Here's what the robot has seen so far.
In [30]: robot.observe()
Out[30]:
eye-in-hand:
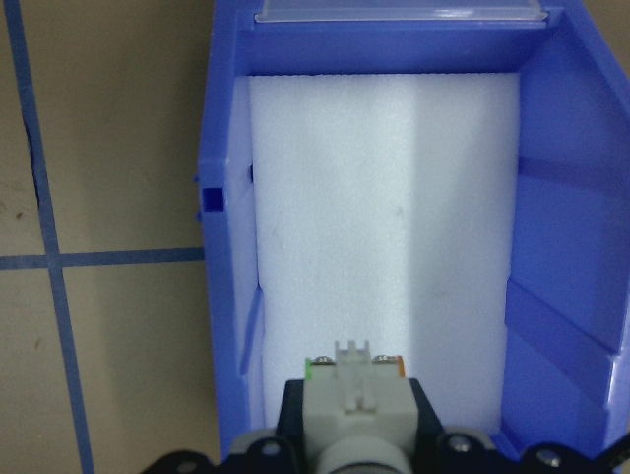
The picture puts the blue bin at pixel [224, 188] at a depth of 0.206 m.
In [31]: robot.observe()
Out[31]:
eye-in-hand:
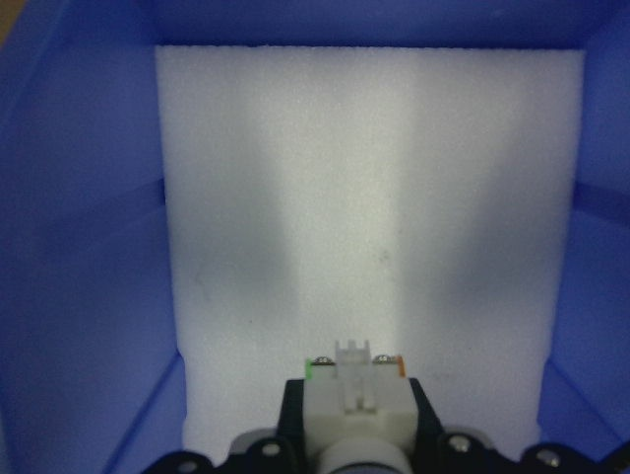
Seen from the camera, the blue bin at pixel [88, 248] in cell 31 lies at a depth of 0.147 m.
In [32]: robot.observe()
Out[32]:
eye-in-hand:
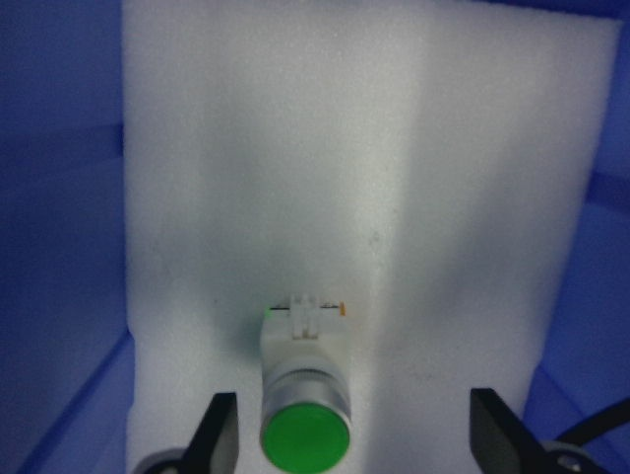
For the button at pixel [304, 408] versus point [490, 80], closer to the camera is the button at pixel [304, 408].
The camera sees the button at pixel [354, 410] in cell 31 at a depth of 0.132 m.
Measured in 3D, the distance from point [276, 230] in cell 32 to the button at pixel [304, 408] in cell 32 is 0.070 m.
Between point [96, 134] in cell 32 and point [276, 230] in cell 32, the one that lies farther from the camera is point [276, 230] in cell 32.
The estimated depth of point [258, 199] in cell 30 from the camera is 0.302 m.
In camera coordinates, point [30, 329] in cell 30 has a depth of 0.339 m.
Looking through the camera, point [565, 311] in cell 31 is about 0.209 m away.
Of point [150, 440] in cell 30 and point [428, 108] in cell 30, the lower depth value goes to point [428, 108] in cell 30.
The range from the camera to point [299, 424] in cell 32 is 0.145 m.
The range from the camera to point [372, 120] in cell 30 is 0.297 m.
